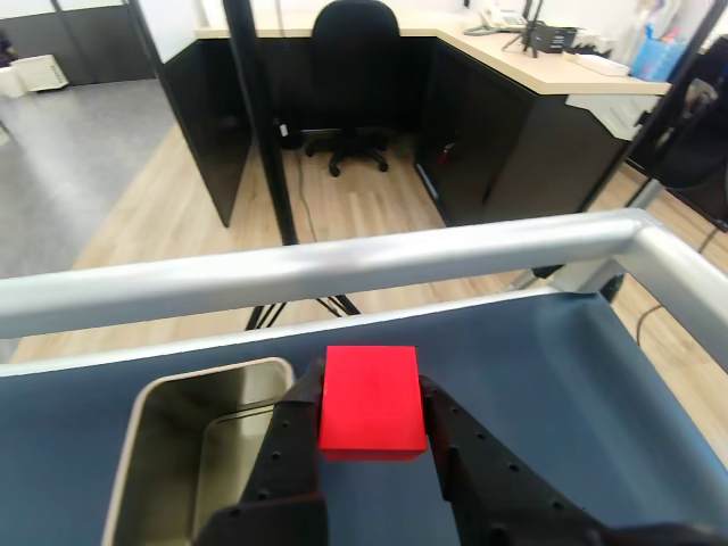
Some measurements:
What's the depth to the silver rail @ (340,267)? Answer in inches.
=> It's roughly 8.0 inches from the lens.
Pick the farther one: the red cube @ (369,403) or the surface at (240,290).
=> The surface at (240,290) is the farther one.
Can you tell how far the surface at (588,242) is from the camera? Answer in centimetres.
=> Looks like 22.3 centimetres.
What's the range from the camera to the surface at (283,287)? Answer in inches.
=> Its depth is about 8.1 inches.
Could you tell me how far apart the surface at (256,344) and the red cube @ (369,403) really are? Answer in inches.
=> Just about 6.8 inches.
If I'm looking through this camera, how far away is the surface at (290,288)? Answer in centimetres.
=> Looks like 20.6 centimetres.
